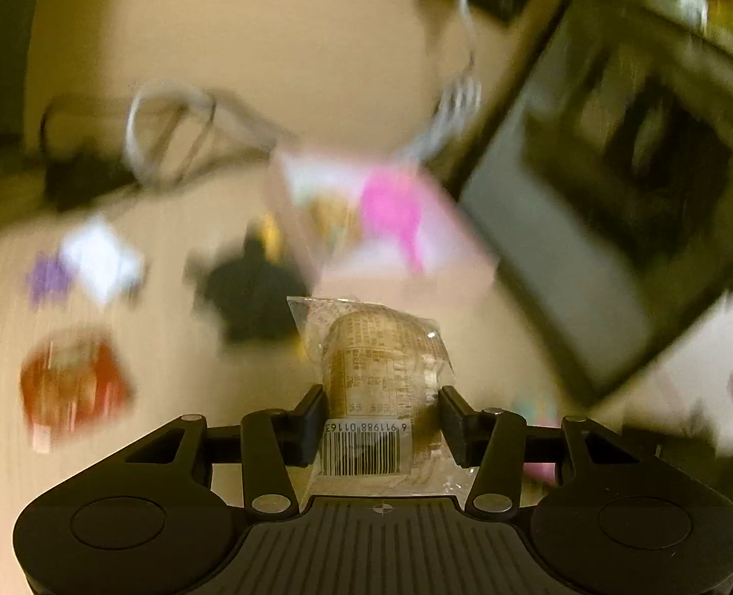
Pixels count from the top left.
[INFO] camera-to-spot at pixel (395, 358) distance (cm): 14.3
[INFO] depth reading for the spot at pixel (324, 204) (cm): 38.4
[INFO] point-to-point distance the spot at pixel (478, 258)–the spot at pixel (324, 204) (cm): 17.1
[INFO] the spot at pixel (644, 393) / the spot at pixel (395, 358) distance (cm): 50.8
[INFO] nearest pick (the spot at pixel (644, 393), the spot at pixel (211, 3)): spot at pixel (211, 3)
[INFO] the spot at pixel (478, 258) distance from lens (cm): 38.6
